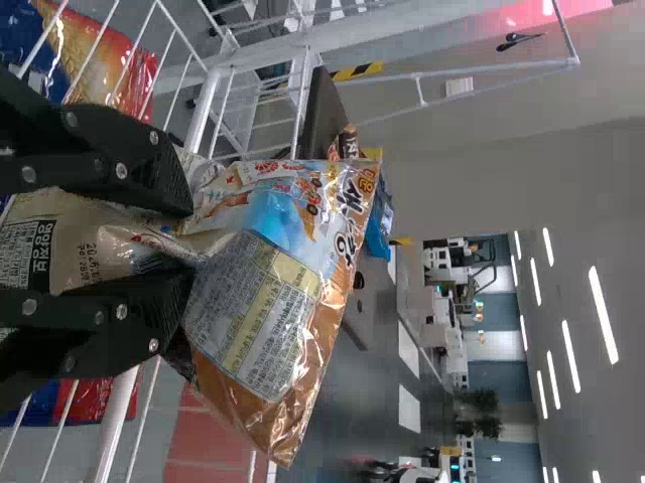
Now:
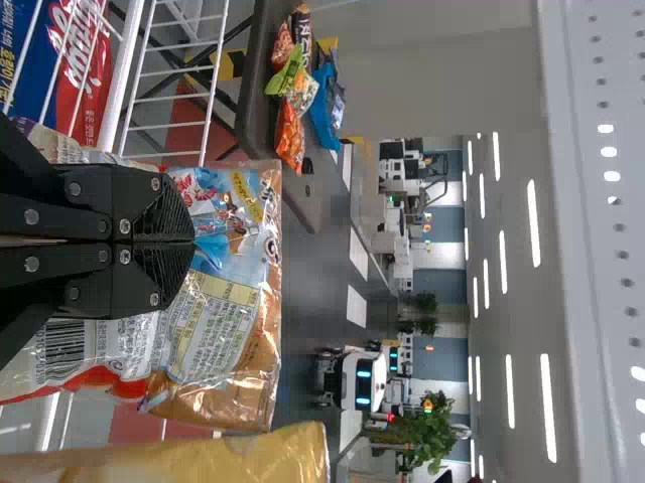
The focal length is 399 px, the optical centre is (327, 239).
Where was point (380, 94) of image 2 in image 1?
[427, 196]
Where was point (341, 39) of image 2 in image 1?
[385, 149]
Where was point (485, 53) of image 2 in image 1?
[536, 153]
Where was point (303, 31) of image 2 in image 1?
[351, 149]
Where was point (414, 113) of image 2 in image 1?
[464, 212]
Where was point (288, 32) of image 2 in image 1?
[337, 152]
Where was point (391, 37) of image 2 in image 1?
[436, 143]
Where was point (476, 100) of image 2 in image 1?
[530, 197]
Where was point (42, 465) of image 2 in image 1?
out of view
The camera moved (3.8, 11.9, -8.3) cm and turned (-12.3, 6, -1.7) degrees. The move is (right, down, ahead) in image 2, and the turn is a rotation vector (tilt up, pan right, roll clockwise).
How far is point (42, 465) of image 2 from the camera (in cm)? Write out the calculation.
Same point in image 1: out of view, so can't triangulate
Depth by eye ≈ 19.0 cm
